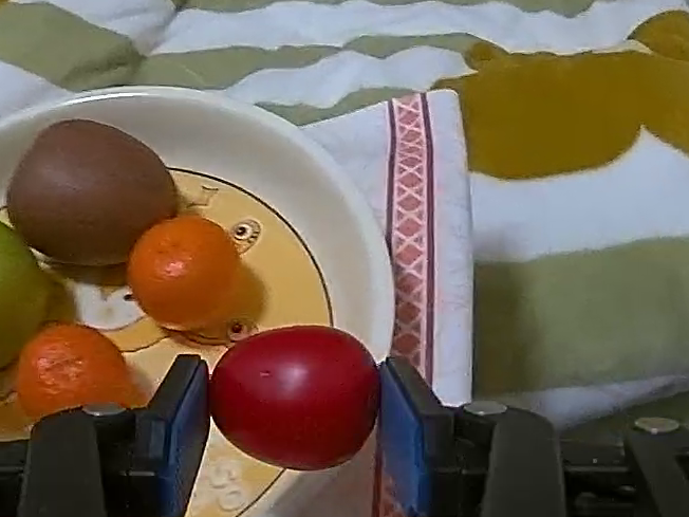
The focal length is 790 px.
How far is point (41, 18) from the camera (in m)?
0.65
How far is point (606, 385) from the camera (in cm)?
39.1
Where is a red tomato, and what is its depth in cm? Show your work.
Position in the image: (291, 393)
Opposite edges: (294, 327), (294, 468)
Apparent size = 468 − 327 = 141 px
Physical size ≈ 2.5 cm
Distance from the camera = focal length × physical size / apparent size = 790 × 2.5 / 141 = 14.0 cm
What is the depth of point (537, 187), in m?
0.42
